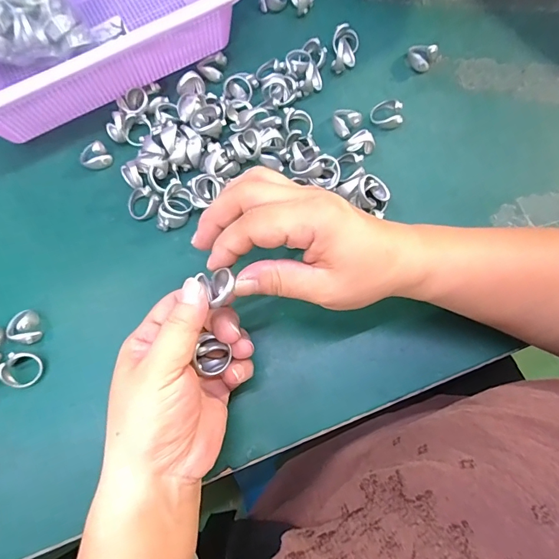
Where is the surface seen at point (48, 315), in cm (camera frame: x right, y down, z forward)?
(-17.9, 2.8, 31.1)

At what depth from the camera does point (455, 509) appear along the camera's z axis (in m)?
0.172

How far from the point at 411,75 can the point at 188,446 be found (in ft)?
1.151

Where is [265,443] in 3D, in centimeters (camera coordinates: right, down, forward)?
(-1.0, 11.4, 28.1)

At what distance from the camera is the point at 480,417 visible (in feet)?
0.678

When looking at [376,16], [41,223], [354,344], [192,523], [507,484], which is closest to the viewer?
[507,484]

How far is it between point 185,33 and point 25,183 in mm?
187

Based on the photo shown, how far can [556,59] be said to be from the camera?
361mm

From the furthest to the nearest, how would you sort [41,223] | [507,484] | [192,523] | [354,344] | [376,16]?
[376,16] → [41,223] → [354,344] → [192,523] → [507,484]

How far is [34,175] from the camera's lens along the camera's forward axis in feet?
1.142

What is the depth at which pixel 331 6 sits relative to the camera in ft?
1.259

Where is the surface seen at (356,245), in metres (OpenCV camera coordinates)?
(0.041, -0.018, 0.213)

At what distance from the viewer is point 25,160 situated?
35.4 centimetres

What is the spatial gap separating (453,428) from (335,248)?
113 millimetres

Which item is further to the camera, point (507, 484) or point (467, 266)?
point (467, 266)

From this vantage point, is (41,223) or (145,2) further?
(145,2)

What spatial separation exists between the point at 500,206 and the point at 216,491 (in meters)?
0.811

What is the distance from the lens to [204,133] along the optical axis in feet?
1.094

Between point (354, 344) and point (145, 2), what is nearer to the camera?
point (354, 344)

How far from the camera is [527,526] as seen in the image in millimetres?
153

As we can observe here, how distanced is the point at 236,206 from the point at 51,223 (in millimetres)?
195

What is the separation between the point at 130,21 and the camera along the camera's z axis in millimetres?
389

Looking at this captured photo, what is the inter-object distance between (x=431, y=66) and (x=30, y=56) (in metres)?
0.350
